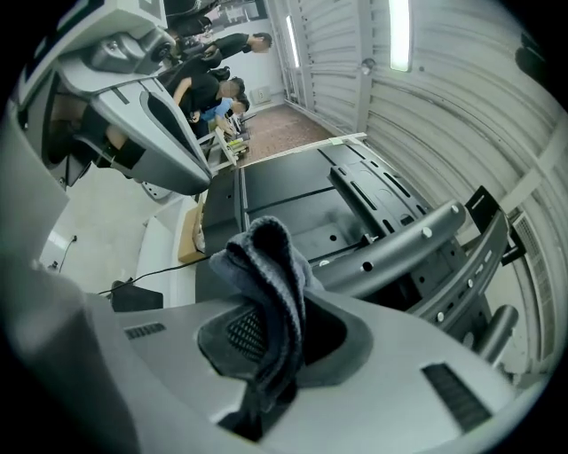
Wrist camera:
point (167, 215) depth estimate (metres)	0.903
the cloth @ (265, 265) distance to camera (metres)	0.071
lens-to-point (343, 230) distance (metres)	0.280
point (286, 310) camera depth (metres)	0.069
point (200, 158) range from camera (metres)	0.100
